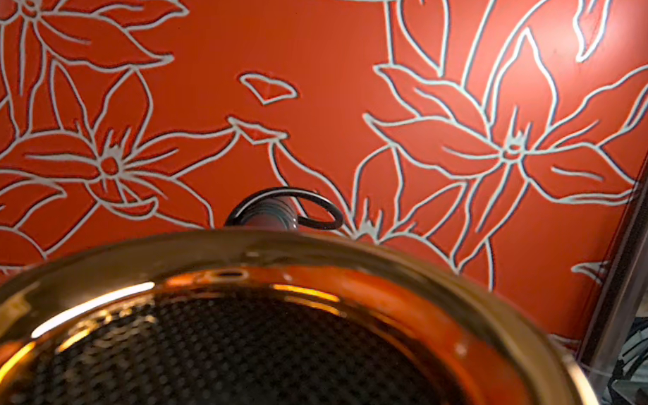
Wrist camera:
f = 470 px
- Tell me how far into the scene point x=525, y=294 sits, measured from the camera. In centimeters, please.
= 80.7
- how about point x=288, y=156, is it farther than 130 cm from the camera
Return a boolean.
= False
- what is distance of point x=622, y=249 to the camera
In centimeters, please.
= 80.9
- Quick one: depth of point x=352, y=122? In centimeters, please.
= 72.5
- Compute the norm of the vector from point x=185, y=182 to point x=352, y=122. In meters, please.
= 0.264
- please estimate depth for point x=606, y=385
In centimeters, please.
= 81.6
